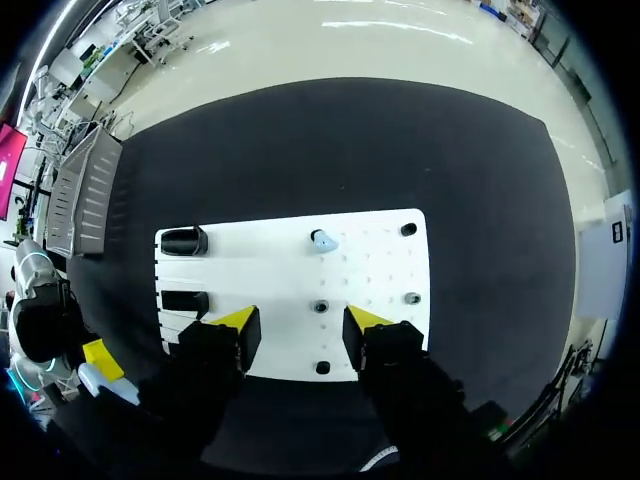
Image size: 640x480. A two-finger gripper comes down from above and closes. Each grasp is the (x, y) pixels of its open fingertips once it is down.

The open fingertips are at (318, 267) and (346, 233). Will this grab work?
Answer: Yes

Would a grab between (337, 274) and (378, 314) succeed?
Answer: No

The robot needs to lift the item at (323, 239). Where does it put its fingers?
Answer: [[314, 260], [338, 229]]

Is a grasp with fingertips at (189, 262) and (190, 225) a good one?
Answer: Yes

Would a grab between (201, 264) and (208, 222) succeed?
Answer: Yes

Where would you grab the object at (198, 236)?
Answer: [[189, 267], [191, 220]]

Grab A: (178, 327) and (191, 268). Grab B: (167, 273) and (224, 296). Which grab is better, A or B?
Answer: A

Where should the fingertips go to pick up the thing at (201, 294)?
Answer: [[189, 280], [191, 320]]

